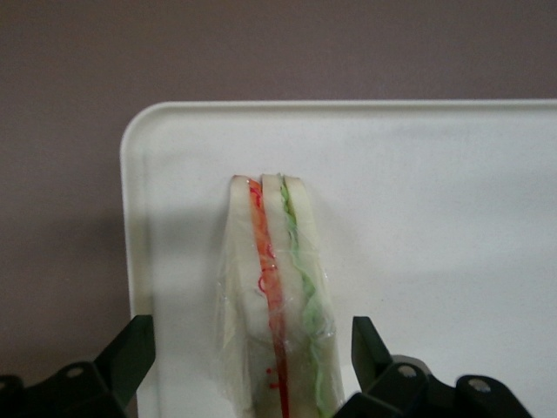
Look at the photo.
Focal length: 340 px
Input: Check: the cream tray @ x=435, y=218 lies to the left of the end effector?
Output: no
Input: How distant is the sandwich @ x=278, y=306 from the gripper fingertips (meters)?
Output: 0.013 meters
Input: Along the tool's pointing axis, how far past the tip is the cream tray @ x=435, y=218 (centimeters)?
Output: 8.0 centimeters
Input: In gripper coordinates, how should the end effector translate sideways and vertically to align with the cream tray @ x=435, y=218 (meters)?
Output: right: 0.122 meters, up: 0.036 meters
